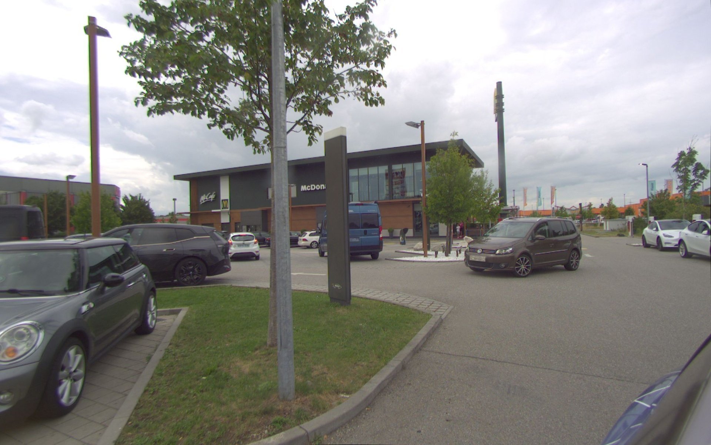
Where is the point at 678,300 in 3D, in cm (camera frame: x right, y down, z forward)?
(621, 149, 696)

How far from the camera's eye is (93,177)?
25.9ft

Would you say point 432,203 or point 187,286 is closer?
point 187,286

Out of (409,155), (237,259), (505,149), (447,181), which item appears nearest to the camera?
(447,181)

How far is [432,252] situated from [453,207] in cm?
338

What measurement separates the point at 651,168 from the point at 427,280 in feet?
101

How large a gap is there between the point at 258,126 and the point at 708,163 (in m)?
30.3

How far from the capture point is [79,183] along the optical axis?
79080 mm

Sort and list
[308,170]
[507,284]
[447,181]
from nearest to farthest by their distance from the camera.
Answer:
[507,284], [447,181], [308,170]

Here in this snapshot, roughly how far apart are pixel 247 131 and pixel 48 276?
11.0ft

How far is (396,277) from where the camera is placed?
10.3m

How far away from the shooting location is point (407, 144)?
3725 cm

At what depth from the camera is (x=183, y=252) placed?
31.4ft

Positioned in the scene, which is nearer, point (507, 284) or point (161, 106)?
point (161, 106)

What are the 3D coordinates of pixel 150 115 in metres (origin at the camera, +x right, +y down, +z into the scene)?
(-2.06, -1.02, 3.79)

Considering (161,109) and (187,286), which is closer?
(161,109)

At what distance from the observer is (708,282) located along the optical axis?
897cm

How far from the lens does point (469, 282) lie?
9.16 metres

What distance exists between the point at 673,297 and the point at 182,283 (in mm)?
10991

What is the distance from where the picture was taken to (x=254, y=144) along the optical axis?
5.04m

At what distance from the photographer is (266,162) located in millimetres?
45314

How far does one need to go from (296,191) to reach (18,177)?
9173 cm

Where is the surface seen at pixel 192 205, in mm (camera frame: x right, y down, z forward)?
(-23236, -1826, 53823)
